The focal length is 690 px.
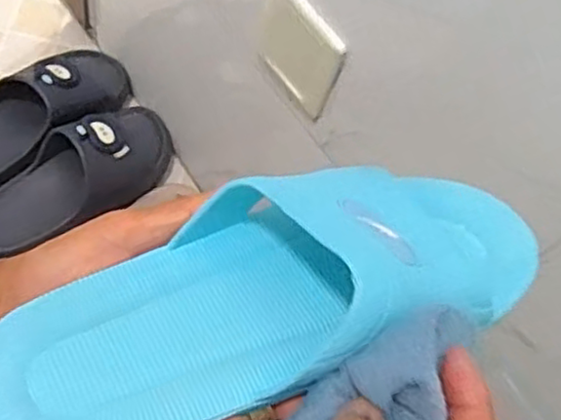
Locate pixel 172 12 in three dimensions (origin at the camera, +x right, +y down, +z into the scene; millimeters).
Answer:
(-149, -269, 954)

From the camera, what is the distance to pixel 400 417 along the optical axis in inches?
9.76

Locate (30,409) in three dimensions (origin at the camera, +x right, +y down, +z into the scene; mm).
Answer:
(-93, 74, 245)

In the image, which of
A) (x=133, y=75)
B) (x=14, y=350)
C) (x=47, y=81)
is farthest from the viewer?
(x=133, y=75)

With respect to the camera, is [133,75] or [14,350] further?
[133,75]

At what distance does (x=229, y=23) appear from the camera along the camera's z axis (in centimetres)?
93.0

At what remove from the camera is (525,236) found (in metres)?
0.332

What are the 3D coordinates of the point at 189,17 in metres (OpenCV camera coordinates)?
(-0.124, -0.260, 0.946)

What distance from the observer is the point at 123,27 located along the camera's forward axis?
976 millimetres

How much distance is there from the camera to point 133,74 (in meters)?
0.994

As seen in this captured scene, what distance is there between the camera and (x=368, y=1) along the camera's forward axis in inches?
36.25

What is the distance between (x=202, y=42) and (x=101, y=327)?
0.734 metres

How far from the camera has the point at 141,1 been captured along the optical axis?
94.2 cm

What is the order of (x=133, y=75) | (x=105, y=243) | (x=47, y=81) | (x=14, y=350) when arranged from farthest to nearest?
1. (x=133, y=75)
2. (x=47, y=81)
3. (x=105, y=243)
4. (x=14, y=350)

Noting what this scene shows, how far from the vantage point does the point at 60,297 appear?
27.5 centimetres

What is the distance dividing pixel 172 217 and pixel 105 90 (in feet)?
2.070

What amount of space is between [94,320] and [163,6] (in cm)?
74.9

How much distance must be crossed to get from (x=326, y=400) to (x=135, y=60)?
0.819 metres

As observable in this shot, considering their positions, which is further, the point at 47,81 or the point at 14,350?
the point at 47,81

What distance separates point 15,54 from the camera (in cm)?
95.7

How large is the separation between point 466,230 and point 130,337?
16.9 centimetres

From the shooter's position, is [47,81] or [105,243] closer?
[105,243]

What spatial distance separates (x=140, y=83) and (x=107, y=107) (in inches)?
5.13
